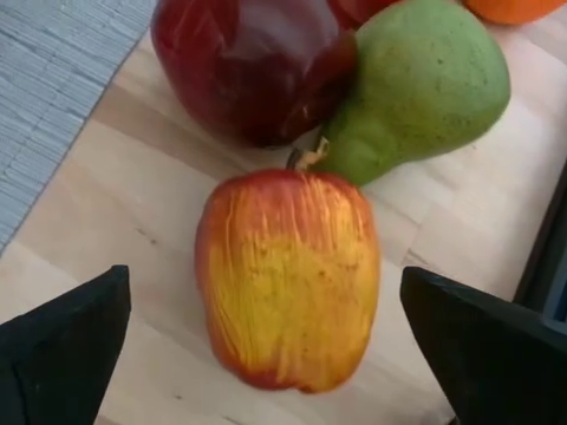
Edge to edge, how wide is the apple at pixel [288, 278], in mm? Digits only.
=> 67
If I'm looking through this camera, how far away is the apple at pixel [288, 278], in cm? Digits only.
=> 13.0
